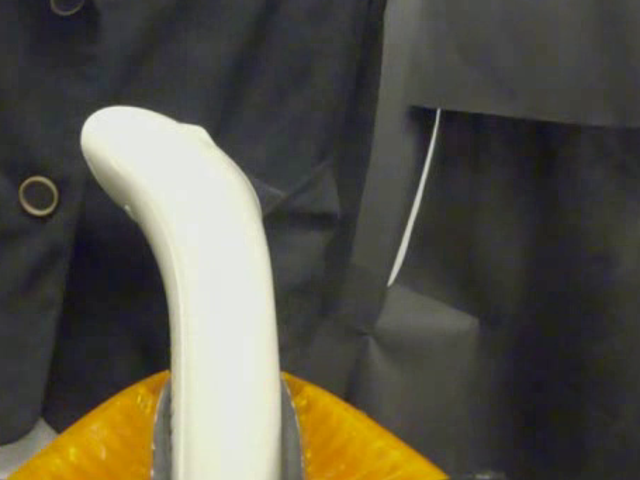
> Say whether the garment steamer located at 200,317 is located less than 55 mm from the camera that shot this. Return JSON.
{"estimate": false}
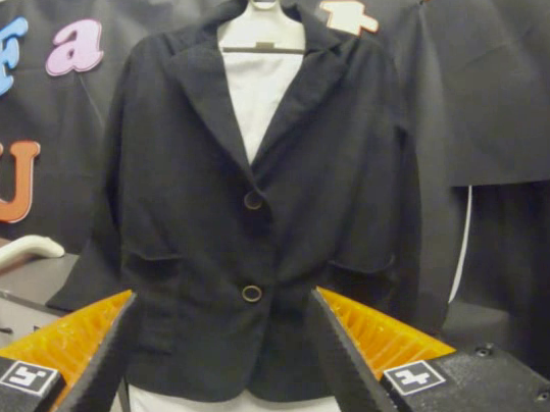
> Say whether the spot at 343,221 is located less than 220 mm from the camera that shot this. Return JSON.
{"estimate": false}
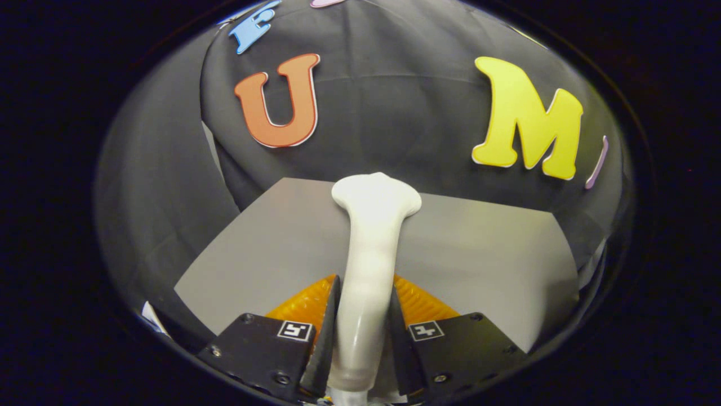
> Say whether the plain grey bench located at 485,254 is located less than 77 mm from the camera that shot this. Return JSON.
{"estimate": false}
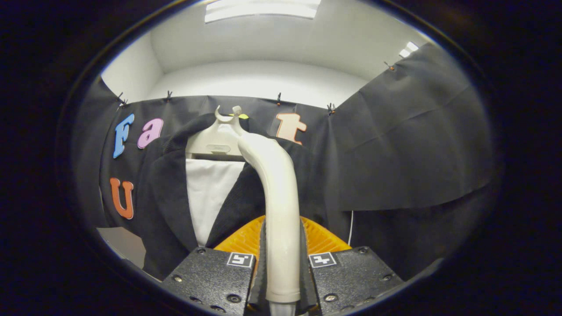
> Say whether the white garment steamer located at 279,206 is located less than 50 mm from the camera that shot this. Return JSON.
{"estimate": false}
